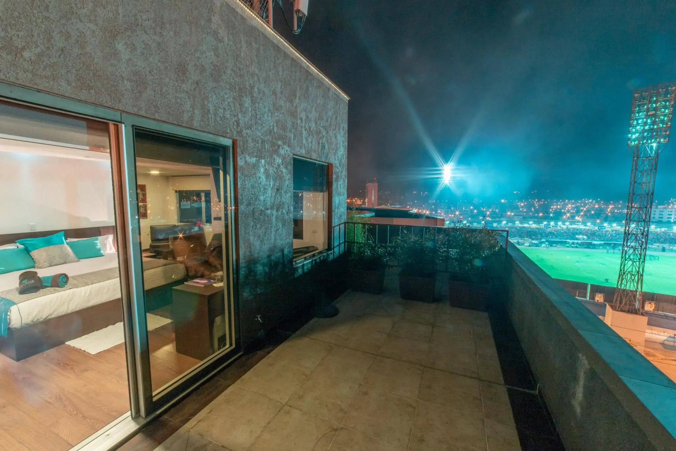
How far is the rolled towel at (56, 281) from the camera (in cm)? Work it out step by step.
Endpoints: (42, 284), (69, 278)
Actual size ≈ 31.8 cm
Size in the image = sqrt((69 - 42)^2 + (284 - 278)^2) = 28 px
Focal length ≈ 250 px
Depth = focal length * actual size / size in the image = 250 * 31.8 / 28 = 283.9 cm
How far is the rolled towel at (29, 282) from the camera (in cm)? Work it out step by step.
Endpoints: (18, 287), (44, 287)
Actual size ≈ 28.2 cm
Size in the image = 44 - 18 = 26 px
Depth = focal length * actual size / size in the image = 250 * 28.2 / 26 = 271.2 cm
